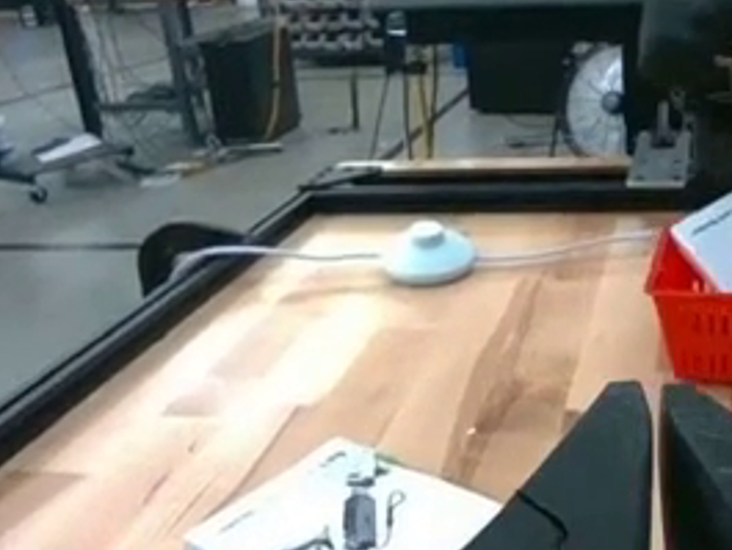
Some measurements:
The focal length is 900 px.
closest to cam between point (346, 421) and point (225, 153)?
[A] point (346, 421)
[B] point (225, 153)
A

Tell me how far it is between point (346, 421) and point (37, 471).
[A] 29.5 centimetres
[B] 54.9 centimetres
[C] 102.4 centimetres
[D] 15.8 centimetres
D

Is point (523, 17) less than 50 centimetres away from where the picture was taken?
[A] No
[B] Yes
A

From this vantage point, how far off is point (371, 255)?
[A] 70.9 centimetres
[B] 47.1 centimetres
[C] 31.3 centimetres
A

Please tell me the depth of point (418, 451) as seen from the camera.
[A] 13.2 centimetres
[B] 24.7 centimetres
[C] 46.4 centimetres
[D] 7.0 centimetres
C

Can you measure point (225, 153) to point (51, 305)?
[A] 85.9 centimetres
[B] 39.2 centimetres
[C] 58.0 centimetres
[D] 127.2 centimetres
D

